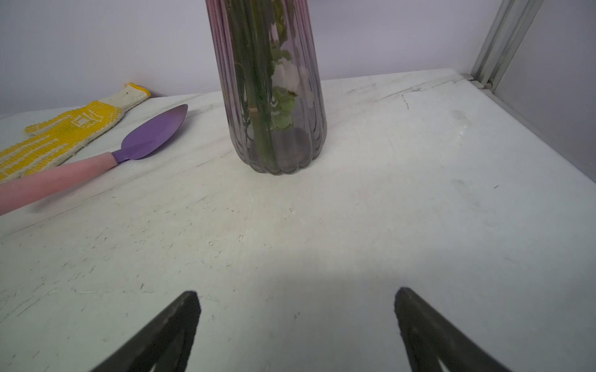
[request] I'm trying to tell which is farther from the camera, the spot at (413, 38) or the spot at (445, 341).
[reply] Measured from the camera, the farther of the spot at (413, 38) and the spot at (445, 341) is the spot at (413, 38).
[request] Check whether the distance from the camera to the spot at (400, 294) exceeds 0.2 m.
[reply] no
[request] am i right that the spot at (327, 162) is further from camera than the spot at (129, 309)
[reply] yes
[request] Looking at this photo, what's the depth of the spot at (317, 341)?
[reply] The spot at (317, 341) sits 0.124 m from the camera.
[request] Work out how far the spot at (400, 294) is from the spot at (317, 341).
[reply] Going straight from the spot at (400, 294) to the spot at (317, 341) covers 0.062 m.
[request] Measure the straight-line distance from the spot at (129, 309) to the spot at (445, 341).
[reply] The direct distance between the spot at (129, 309) and the spot at (445, 341) works out to 0.187 m.
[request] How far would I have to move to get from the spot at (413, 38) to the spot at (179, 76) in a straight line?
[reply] Between the spot at (413, 38) and the spot at (179, 76), the distance is 0.405 m.
